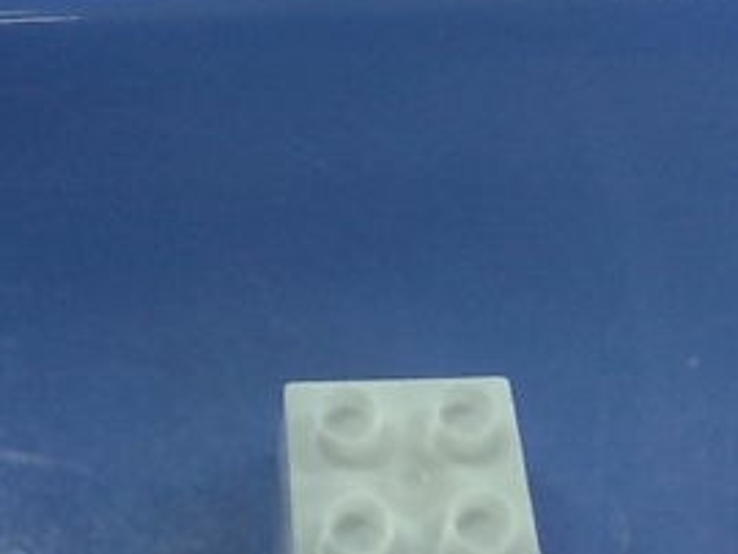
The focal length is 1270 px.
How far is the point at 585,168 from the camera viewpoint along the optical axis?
23.2 cm

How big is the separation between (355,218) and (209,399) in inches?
1.72

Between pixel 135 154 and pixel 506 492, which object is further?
pixel 135 154

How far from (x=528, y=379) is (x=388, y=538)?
0.174 feet

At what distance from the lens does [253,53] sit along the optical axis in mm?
241

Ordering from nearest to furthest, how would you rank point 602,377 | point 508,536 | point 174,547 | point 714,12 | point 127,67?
point 508,536 → point 174,547 → point 602,377 → point 127,67 → point 714,12

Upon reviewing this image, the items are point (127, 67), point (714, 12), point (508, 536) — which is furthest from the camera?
point (714, 12)

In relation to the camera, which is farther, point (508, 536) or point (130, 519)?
point (130, 519)

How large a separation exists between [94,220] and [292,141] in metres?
0.04

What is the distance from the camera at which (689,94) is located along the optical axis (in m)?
0.24

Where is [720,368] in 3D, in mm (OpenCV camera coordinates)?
(57, 15, 209)

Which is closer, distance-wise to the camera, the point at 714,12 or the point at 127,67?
the point at 127,67

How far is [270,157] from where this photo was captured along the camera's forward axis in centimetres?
22.7

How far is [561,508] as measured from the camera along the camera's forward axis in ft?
0.63

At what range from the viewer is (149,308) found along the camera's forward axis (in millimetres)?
205

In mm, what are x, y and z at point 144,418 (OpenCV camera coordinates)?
(-34, 22, 193)

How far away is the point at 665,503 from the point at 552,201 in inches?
2.33

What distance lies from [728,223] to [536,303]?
0.04 m

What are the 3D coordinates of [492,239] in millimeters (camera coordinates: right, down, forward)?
(21, -6, 220)

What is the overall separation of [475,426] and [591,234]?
0.210 ft

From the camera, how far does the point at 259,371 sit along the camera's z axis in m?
0.20

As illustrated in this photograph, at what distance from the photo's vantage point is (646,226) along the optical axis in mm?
225

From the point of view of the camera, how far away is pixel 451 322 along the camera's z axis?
0.686ft
